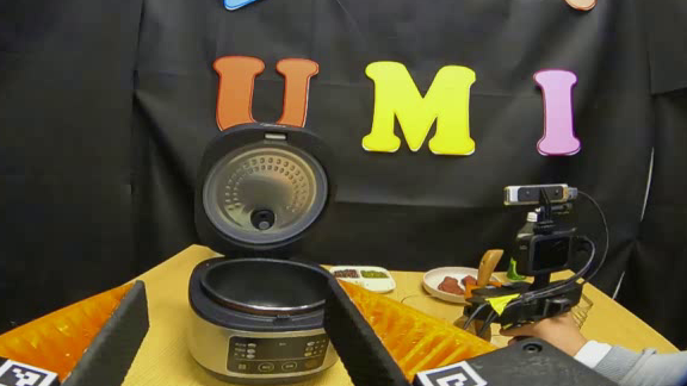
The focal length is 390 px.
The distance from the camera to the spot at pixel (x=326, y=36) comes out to one thousand eighty-three millimetres.
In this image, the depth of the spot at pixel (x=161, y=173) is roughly one thousand one hundred millimetres.
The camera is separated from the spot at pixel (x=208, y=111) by one thousand eighty-one millimetres.
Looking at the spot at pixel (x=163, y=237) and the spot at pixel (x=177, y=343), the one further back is the spot at pixel (x=163, y=237).
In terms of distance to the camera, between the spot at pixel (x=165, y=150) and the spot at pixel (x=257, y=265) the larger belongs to the spot at pixel (x=165, y=150).
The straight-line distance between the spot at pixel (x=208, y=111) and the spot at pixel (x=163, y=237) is four hundred ninety-nine millimetres.
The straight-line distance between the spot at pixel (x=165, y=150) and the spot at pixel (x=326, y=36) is six hundred fifty-three millimetres.
